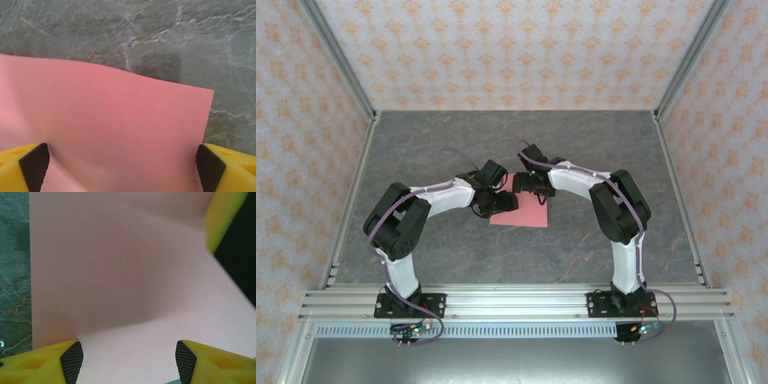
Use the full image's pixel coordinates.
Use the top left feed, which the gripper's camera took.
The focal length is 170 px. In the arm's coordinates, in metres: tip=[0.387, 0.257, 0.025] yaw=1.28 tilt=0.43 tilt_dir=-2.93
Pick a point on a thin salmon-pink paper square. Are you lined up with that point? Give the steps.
Thin salmon-pink paper square: at (102, 115)
Going straight down, the gripper lands at: (124, 146)
Error right in the image ≈ -0.013 m
Error up in the image ≈ 0.018 m
Image right, in the arm's axes = (cos(yaw), sin(yaw)) = (cos(1.28), sin(1.28)) = (0.287, 0.958)
Image up, in the arm's axes = (-sin(yaw), cos(yaw)) = (-0.958, 0.287)
Move = error right * image right + error up * image up = -0.013 * (0.287, 0.958) + 0.018 * (-0.958, 0.287) = (-0.021, -0.007) m
New position = tip + move = (0.387, 0.257) + (-0.021, -0.007) = (0.366, 0.250) m
Length of the move = sqrt((-0.021)^2 + (-0.007)^2) = 0.022 m
Lined up (within 0.02 m)? 0.022 >= 0.02, so no
